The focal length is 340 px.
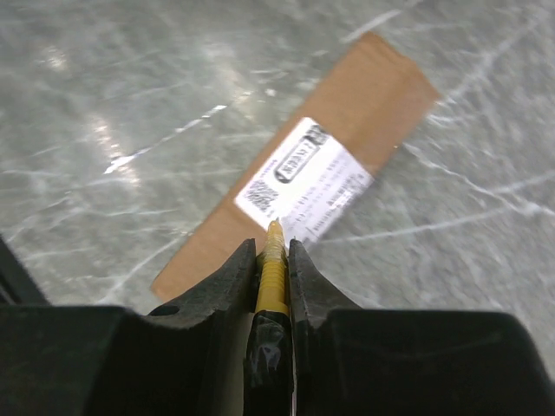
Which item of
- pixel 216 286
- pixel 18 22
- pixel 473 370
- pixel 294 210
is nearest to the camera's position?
pixel 473 370

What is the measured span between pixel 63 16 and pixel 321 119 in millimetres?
226

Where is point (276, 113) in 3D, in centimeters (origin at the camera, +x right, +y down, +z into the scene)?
(-0.7, -8.1, 29.9)

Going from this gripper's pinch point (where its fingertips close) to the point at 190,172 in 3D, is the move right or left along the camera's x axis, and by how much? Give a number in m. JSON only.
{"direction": "left", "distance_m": 0.076}

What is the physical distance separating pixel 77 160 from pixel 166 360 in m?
0.289

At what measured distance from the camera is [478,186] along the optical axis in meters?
0.331

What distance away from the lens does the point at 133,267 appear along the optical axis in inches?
11.65

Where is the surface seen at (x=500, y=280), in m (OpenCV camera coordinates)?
(0.221, 0.076, 0.344)

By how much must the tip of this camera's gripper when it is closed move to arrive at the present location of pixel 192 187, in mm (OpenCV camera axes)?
(-74, -34, 147)

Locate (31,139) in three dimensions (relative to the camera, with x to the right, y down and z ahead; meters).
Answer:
(-0.207, -0.054, 0.276)

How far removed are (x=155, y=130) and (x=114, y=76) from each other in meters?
0.054

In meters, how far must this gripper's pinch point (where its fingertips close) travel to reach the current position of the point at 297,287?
0.058

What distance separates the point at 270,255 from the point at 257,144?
18.2 cm

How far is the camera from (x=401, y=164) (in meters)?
0.318

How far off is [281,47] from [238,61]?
39mm

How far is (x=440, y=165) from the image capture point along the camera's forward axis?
324 mm

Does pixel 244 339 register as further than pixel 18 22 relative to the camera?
No

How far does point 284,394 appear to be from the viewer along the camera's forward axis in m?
0.083

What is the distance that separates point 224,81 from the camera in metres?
0.291

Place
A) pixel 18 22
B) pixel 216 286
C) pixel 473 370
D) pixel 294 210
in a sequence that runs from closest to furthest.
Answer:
pixel 473 370
pixel 216 286
pixel 294 210
pixel 18 22

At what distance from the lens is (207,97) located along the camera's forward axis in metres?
0.290

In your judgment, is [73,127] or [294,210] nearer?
[294,210]

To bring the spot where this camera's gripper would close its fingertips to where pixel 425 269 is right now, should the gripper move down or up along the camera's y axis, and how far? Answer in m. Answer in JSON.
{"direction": "down", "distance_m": 0.043}

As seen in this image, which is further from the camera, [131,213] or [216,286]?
[131,213]

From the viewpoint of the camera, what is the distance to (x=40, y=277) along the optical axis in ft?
0.942

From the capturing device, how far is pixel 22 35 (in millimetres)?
268

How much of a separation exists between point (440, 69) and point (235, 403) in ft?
1.083
